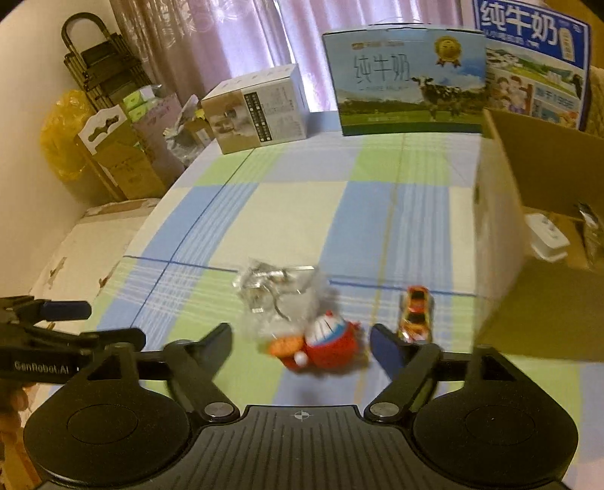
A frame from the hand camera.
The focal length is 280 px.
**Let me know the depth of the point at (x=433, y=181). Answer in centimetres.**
35.1cm.

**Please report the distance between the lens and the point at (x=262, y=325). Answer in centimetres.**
Roughly 23.7cm from the viewpoint.

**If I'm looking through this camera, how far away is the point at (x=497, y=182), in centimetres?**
18.3cm.

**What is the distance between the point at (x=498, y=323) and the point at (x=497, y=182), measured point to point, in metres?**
Roughly 0.112m.

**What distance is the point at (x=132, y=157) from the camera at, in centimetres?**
Roughly 94.0cm from the viewpoint.

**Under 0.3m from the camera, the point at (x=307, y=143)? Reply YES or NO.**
NO

